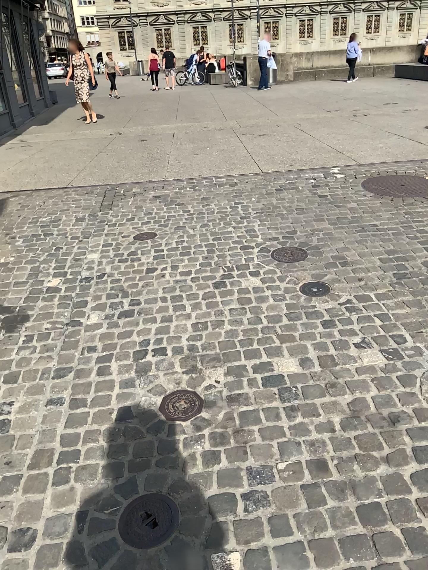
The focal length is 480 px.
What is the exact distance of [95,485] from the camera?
1772 millimetres

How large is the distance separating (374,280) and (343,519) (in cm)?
168

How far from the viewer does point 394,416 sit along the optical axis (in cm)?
196

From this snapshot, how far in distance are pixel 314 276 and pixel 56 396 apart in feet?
5.65

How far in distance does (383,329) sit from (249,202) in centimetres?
217

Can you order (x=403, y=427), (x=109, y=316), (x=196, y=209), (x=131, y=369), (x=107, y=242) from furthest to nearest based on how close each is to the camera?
(x=196, y=209)
(x=107, y=242)
(x=109, y=316)
(x=131, y=369)
(x=403, y=427)

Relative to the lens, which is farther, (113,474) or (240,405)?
(240,405)

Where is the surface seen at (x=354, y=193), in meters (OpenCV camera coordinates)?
(1.29, -0.78, 4.33)

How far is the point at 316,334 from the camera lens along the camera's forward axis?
251cm

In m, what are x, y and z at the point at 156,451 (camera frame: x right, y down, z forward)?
(-0.23, 0.69, 1.89)

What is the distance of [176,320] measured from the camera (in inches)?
107

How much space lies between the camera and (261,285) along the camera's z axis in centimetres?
301

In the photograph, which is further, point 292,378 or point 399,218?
point 399,218

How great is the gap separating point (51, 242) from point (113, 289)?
1.02 metres

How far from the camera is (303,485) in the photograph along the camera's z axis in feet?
5.57

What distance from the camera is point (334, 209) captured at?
13.3ft

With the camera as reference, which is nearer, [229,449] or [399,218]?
[229,449]

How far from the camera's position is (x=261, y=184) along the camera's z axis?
477 cm

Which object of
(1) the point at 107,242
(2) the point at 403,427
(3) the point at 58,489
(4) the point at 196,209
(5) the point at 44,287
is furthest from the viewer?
(4) the point at 196,209

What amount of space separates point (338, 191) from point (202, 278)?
1942mm

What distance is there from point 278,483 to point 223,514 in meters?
0.23

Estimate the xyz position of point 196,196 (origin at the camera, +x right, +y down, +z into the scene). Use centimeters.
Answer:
(-16, -81, 464)

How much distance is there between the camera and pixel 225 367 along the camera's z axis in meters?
2.33
